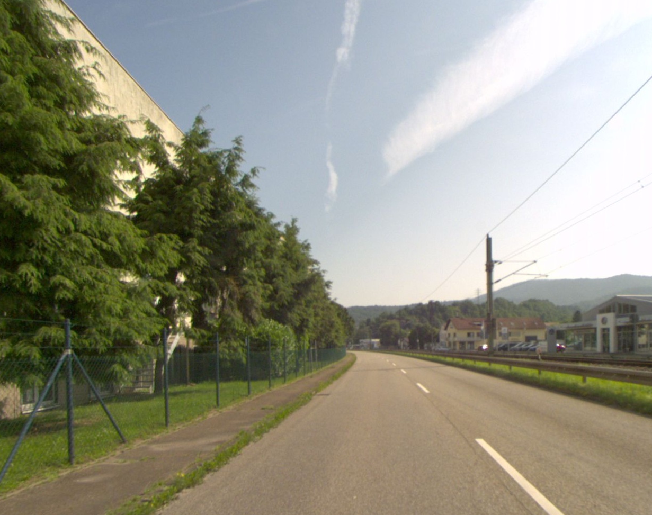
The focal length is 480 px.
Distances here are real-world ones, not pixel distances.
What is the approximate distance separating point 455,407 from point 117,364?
7755 millimetres

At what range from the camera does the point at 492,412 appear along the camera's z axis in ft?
34.5

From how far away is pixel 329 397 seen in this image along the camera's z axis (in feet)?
51.1

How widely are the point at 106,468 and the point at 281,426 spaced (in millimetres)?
4006

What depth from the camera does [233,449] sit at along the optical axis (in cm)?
750

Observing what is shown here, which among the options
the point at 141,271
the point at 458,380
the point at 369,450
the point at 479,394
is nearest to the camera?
the point at 369,450

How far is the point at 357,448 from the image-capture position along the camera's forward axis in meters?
7.53

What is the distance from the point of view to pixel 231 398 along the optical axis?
549 inches

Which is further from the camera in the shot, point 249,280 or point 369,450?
point 249,280

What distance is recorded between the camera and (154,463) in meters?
6.87

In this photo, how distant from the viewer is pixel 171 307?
16339 mm

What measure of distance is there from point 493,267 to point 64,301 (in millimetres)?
31020

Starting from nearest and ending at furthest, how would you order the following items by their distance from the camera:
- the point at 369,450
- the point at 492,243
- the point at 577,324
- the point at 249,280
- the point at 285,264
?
1. the point at 369,450
2. the point at 249,280
3. the point at 285,264
4. the point at 492,243
5. the point at 577,324

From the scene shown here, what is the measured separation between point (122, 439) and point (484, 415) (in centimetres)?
720

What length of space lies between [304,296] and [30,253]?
18.6m

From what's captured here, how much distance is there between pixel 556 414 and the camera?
9.66 metres

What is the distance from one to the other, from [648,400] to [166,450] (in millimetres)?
9805

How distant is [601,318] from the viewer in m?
52.7

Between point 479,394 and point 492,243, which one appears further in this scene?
point 492,243

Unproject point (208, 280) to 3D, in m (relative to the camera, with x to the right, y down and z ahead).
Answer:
(-3.52, 0.81, 15.74)

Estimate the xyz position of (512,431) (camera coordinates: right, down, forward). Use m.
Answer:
(3.43, 3.13, 8.05)

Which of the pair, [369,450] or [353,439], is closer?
[369,450]

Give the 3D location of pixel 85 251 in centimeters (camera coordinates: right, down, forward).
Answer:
(-385, -3, 861)
